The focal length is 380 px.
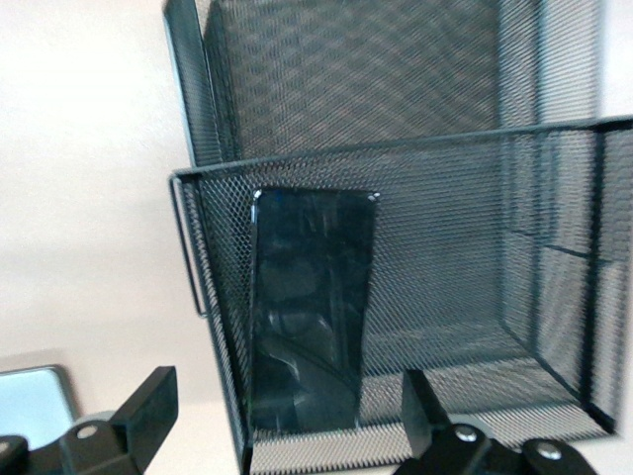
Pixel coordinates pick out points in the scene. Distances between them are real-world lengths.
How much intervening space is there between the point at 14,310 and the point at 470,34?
50.0 centimetres

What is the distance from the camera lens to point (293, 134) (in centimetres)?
34.4

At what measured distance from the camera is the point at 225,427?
40.9 centimetres

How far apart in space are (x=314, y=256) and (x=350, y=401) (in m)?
0.109

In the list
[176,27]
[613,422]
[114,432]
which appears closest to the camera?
[114,432]

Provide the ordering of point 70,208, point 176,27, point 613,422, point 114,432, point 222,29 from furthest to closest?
point 70,208
point 222,29
point 613,422
point 176,27
point 114,432

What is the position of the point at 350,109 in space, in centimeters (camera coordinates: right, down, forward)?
(2.8, -11.5, 34.0)

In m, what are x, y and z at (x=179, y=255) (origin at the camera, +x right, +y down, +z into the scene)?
(-0.134, 0.016, 0.366)

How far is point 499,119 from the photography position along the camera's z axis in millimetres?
346

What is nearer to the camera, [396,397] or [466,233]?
[396,397]

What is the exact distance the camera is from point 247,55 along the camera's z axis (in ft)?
1.074

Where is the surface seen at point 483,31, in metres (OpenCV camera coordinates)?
(0.142, -0.180, 0.328)

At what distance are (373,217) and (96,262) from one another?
28.4 cm

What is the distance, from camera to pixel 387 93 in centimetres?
33.7

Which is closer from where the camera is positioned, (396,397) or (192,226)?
(192,226)

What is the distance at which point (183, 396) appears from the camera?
0.399 metres

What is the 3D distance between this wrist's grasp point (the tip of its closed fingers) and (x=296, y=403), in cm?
11.9

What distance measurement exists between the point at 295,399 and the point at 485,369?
0.169 metres

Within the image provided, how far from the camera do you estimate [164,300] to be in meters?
0.376

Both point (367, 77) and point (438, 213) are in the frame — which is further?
point (438, 213)

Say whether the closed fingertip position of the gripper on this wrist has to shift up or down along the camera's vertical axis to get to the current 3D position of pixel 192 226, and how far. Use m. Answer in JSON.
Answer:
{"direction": "up", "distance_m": 0.067}

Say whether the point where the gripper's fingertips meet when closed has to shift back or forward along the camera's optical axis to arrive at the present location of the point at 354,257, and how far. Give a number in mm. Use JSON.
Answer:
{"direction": "forward", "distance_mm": 76}

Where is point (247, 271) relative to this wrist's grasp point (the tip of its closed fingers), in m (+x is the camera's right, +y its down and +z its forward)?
(-0.035, -0.039, 0.084)

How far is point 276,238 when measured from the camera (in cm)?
23.7

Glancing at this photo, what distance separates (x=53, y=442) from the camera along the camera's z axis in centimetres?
10.7

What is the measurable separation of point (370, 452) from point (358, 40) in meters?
0.320

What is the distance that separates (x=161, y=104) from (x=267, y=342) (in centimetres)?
22.9
